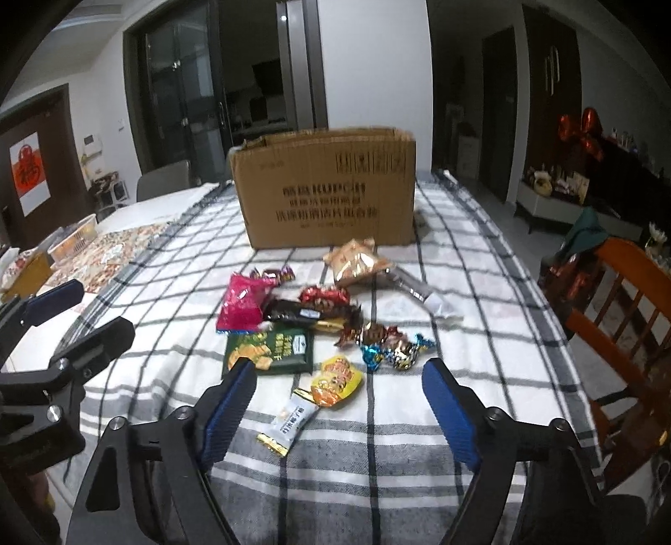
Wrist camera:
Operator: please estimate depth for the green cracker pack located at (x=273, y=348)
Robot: approximately 217 mm
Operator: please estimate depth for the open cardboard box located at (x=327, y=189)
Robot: approximately 301 mm
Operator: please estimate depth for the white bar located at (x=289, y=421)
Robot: approximately 167 mm
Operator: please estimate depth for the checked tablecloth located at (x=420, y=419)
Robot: approximately 169 mm
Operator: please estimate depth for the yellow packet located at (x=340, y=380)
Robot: approximately 185 mm
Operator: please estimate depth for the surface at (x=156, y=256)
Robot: approximately 407 mm
